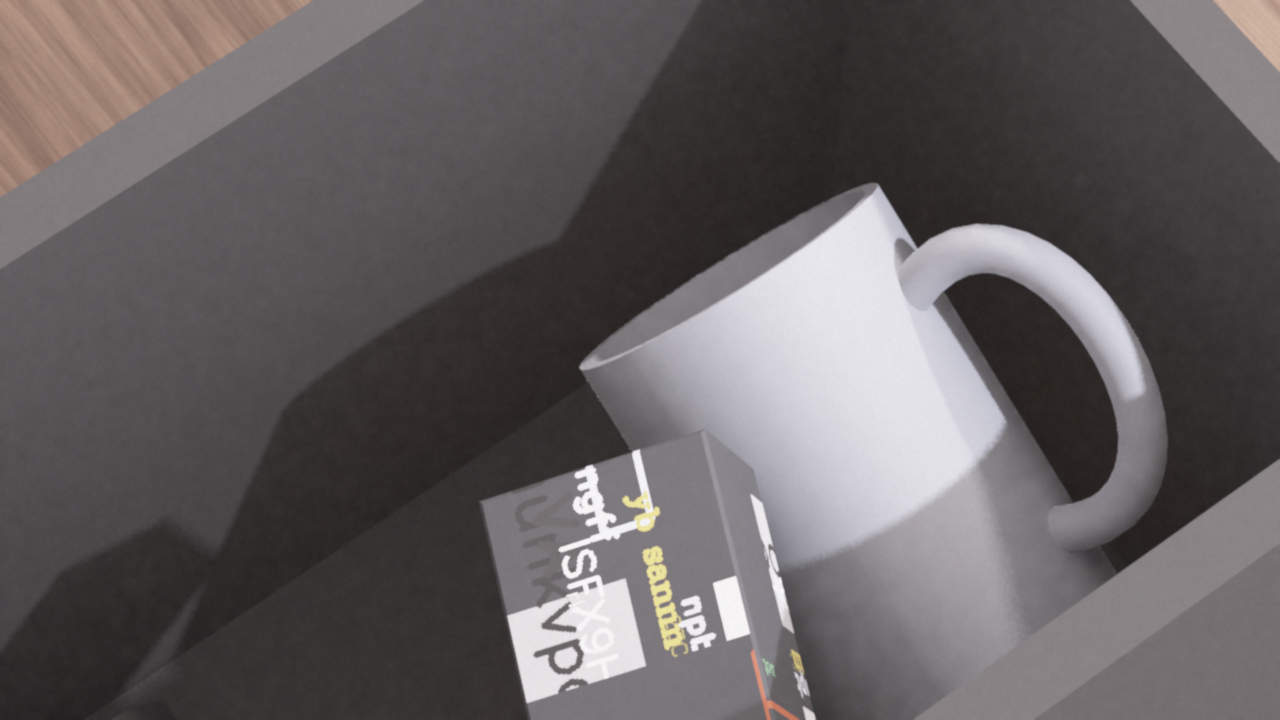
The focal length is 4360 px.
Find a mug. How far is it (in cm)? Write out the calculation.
Location: (889, 441)
Edges: (767, 523), (1105, 291)
Size in the image = sqrt((1105 - 767)^2 + (523 - 291)^2) = 410 px
Actual size: about 8.2 cm
Depth = focal length * actual size / size in the image = 4360 * 8.2 / 410 = 87.2 cm
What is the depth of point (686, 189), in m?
1.00
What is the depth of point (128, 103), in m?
1.09
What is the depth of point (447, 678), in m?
1.02
